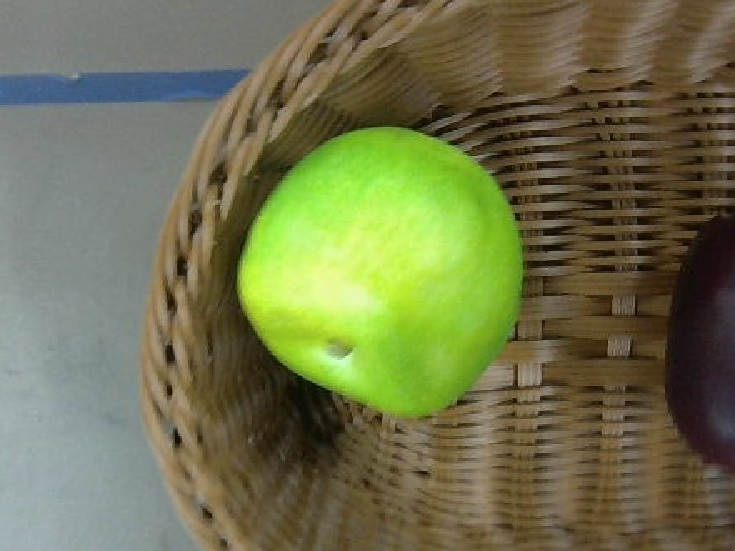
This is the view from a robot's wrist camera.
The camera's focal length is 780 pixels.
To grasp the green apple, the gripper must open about 0.080 m.
